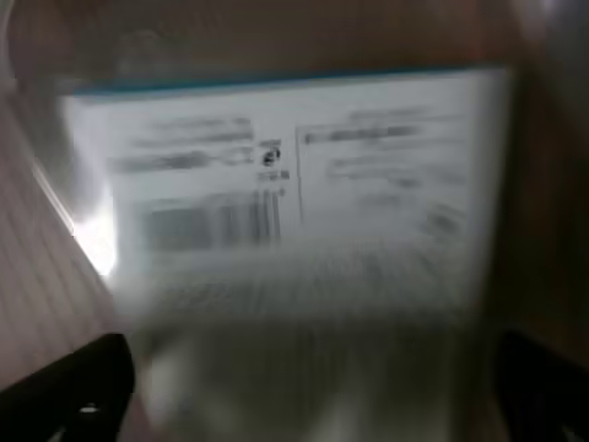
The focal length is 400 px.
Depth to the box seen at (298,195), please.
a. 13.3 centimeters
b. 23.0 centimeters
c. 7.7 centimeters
a

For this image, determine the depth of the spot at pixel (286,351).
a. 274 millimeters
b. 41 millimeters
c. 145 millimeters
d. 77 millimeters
c

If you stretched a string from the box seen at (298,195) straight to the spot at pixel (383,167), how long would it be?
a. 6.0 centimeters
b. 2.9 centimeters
b

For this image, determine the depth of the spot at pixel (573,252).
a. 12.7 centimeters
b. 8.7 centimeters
a

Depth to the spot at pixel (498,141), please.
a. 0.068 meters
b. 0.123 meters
b

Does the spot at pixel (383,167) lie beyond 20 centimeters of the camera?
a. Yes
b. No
b

